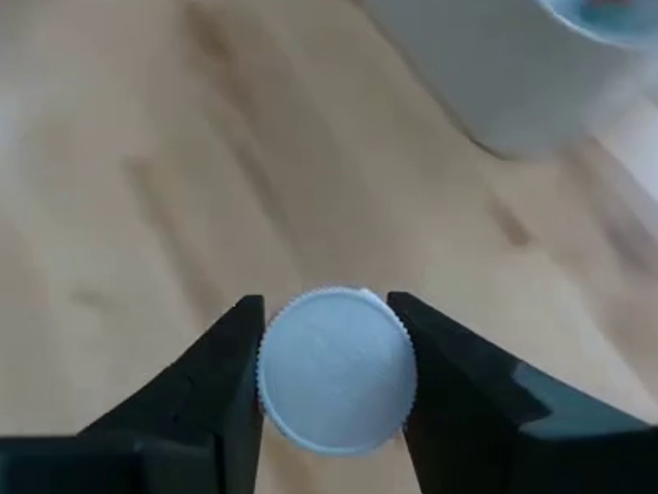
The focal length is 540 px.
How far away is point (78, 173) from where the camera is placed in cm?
21.7

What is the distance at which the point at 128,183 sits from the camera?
217 millimetres

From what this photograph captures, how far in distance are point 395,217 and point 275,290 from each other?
0.06 meters

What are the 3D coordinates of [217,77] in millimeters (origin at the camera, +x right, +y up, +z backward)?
(-50, 76, -237)

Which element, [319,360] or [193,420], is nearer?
[193,420]

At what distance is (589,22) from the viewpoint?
0.25 metres

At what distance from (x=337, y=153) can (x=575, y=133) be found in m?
0.09

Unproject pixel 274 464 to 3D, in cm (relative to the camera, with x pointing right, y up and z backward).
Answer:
(-1.9, -7.3, -18.3)

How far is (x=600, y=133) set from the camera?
0.24 m

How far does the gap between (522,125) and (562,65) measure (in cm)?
3.9

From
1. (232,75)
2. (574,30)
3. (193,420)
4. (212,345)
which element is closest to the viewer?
(193,420)

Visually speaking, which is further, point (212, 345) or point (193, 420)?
point (212, 345)

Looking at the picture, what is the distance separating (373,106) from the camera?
236mm

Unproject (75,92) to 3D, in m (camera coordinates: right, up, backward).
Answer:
(-0.113, 0.069, -0.231)

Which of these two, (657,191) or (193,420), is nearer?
(193,420)

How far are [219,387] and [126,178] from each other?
0.17m

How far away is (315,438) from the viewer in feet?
0.27

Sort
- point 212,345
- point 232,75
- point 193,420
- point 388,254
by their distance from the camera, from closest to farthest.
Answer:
1. point 193,420
2. point 212,345
3. point 388,254
4. point 232,75

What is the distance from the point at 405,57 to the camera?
0.801 feet

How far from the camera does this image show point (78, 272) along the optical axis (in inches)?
7.95

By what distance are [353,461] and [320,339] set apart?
0.384 ft

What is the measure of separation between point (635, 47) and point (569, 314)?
9.7 centimetres

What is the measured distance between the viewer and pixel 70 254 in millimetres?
204
